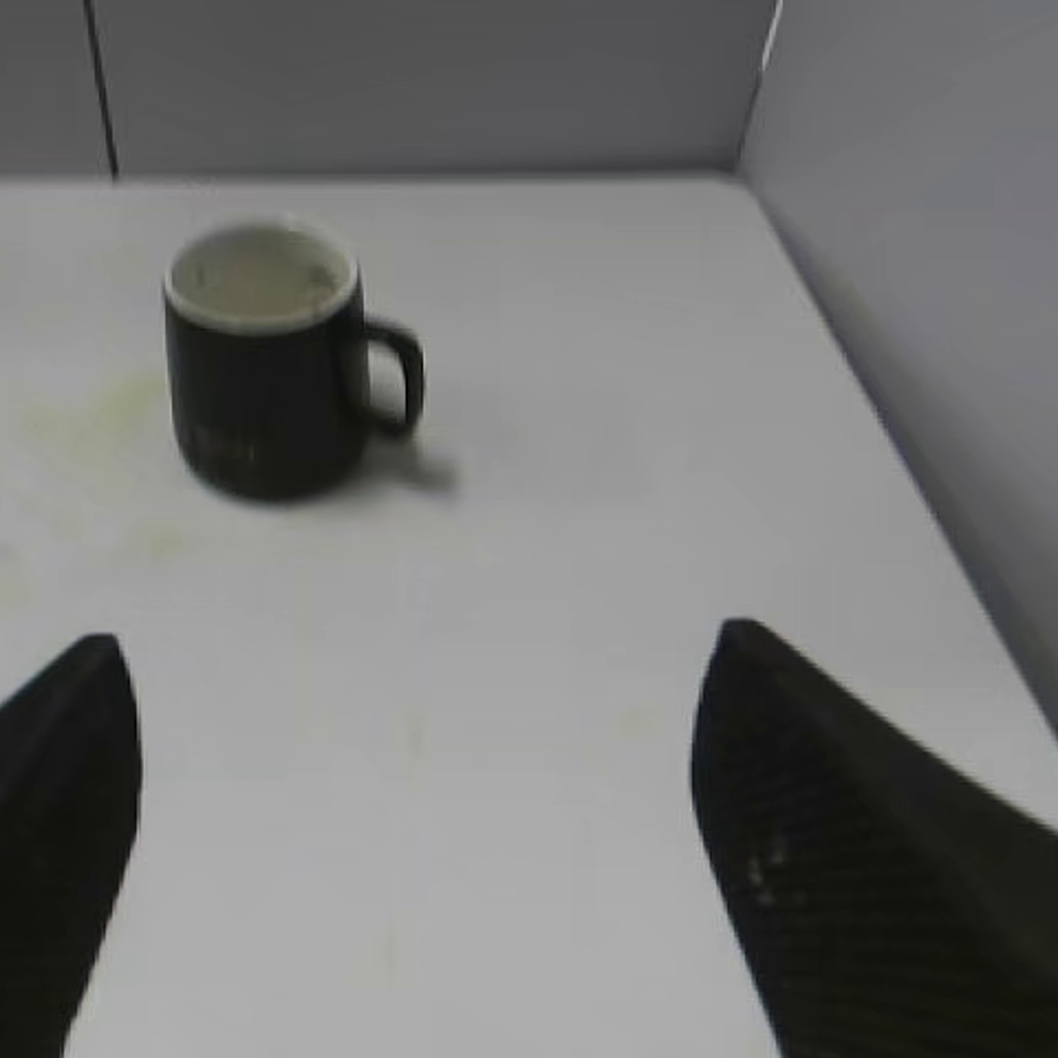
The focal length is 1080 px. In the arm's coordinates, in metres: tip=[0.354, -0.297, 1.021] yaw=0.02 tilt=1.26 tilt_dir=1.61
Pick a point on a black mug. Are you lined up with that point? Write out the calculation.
Black mug: at (270, 336)
Where the gripper would land if lowered straight down: below the image
Gap right in the image ~ -0.062 m
Gap up in the image ~ 0.275 m
Image right, in the arm's axes = (cos(yaw), sin(yaw)) = (cos(0.02), sin(0.02)) = (1.000, 0.020)
Image up, in the arm's axes = (-sin(yaw), cos(yaw)) = (-0.020, 1.000)
Move = gap right * image right + gap up * image up = -0.062 * (1.000, 0.020) + 0.275 * (-0.020, 1.000) = (-0.068, 0.274) m
Target = tip + move = (0.354, -0.297) + (-0.068, 0.274) = (0.286, -0.023) m
Length of the move = sqrt((-0.068)**2 + 0.274**2) = 0.282 m
Lined up (within 0.02 m)? 0.282 >= 0.02, so no
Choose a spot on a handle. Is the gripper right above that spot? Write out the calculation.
Handle: at (389, 336)
Where the gripper would land if lowered straight down: below the image
Gap right in the image ~ -0.017 m
Gap up in the image ~ 0.295 m
Image right, in the arm's axes = (cos(yaw), sin(yaw)) = (cos(0.02), sin(0.02)) = (1.000, 0.020)
Image up, in the arm's axes = (-sin(yaw), cos(yaw)) = (-0.020, 1.000)
Move = gap right * image right + gap up * image up = -0.017 * (1.000, 0.020) + 0.295 * (-0.020, 1.000) = (-0.023, 0.295) m
Target = tip + move = (0.354, -0.297) + (-0.023, 0.295) = (0.331, -0.002) m
Length of the move = sqrt((-0.023)**2 + 0.295**2) = 0.296 m
Lined up (within 0.02 m)? 0.296 >= 0.02, so no
